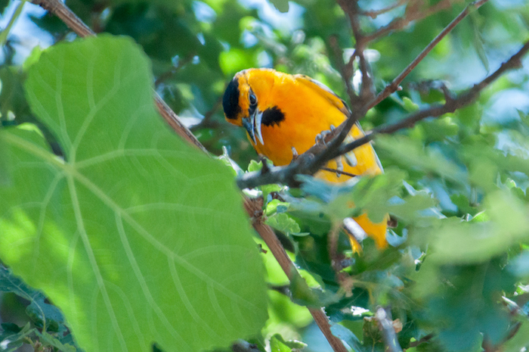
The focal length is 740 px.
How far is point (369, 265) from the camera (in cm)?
23.7
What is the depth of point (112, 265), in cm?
22.9
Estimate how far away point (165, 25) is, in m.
0.39
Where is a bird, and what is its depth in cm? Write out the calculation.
Location: (299, 129)
Edges: (240, 71), (385, 219)
Size in pixels = √((385 - 240)² + (219 - 71)²) = 207 px
Physical size ≈ 11.5 cm
Depth = focal length × physical size / size in pixels = 740 × 11.5 / 207 = 41.1 cm
